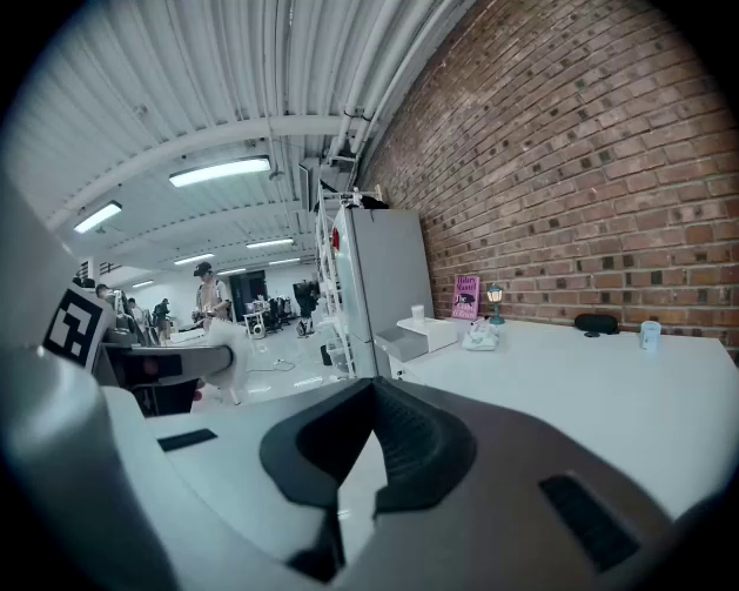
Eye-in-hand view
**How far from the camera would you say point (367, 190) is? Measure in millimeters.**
2115mm

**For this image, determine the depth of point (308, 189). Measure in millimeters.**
2395mm

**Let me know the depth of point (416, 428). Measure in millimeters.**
67mm

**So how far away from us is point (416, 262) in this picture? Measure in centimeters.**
116.5cm

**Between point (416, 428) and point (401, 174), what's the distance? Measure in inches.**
68.2in

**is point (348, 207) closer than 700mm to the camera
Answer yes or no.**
No

